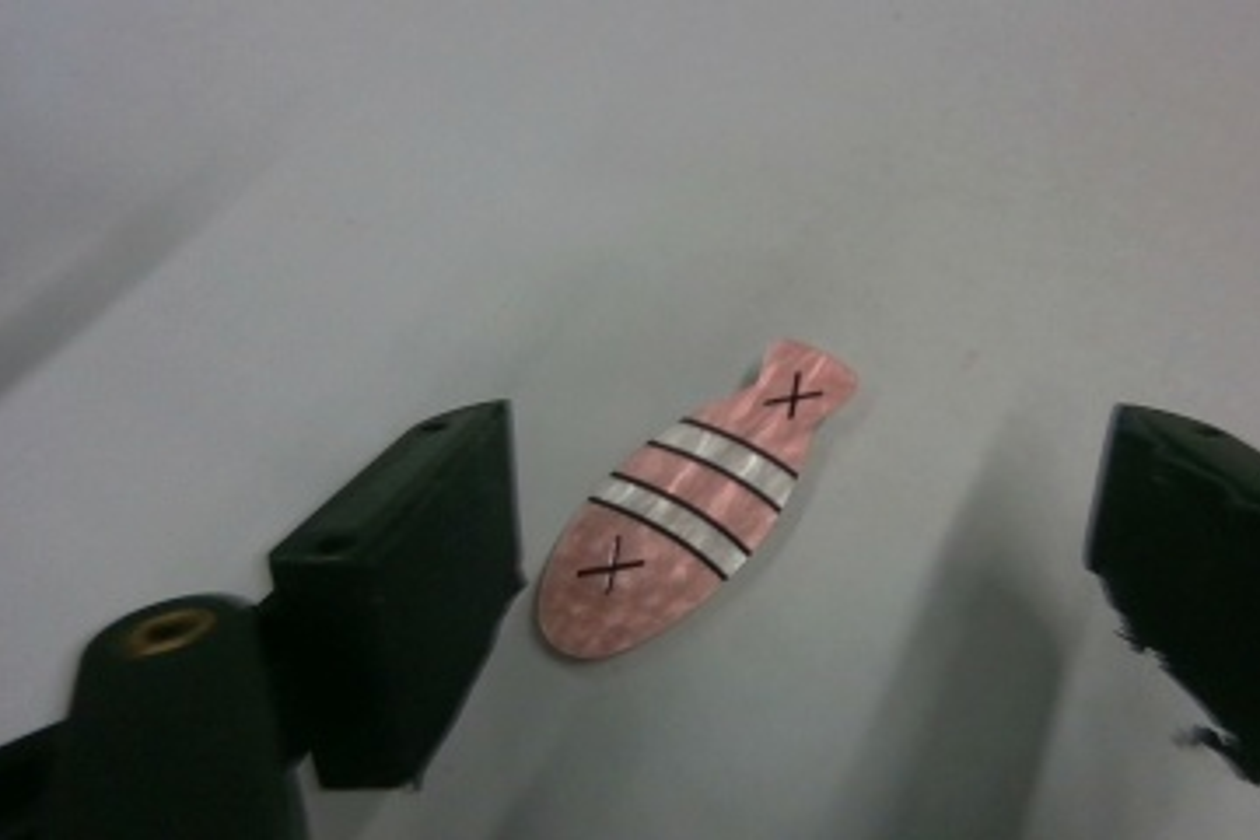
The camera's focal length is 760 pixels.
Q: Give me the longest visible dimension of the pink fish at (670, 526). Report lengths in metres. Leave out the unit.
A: 0.062
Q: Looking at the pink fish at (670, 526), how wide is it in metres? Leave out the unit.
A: 0.023
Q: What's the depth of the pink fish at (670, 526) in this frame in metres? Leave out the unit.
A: 0.111
